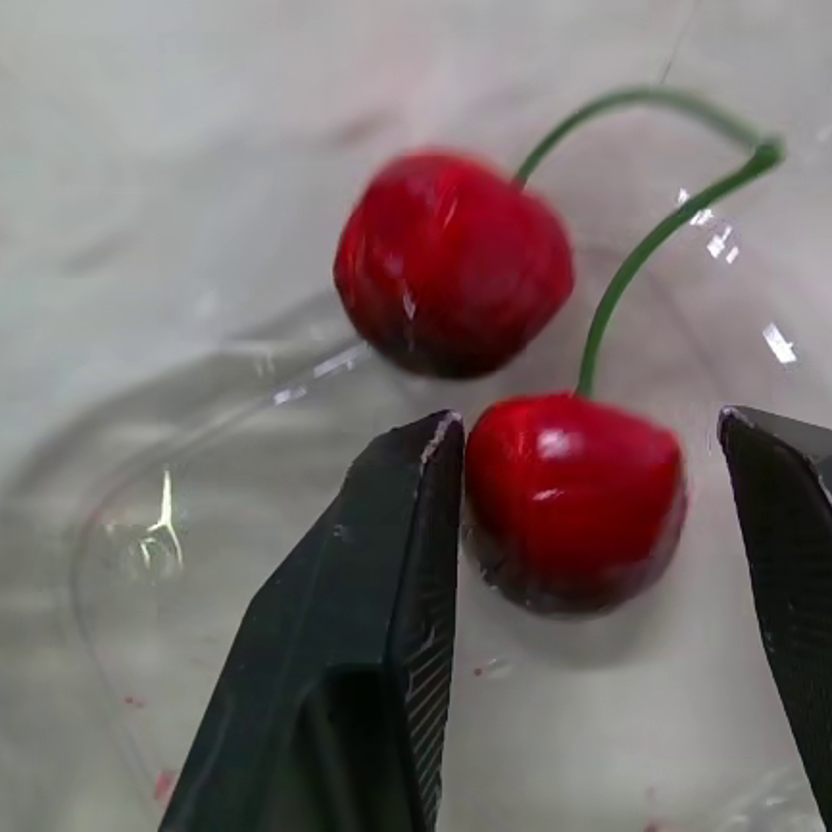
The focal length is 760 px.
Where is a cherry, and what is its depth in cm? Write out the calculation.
Location: (456, 260)
Opposite edges: (353, 209), (542, 327)
Span in the image = √((542 − 353)² + (327 − 209)²) = 223 px
Physical span ≈ 2.9 cm
Distance from the camera = focal length × physical span ÷ span in the image = 760 × 2.9 ÷ 223 = 9.9 cm
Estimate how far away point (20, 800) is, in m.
0.10
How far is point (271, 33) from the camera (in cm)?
12.0
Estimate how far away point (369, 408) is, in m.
0.11
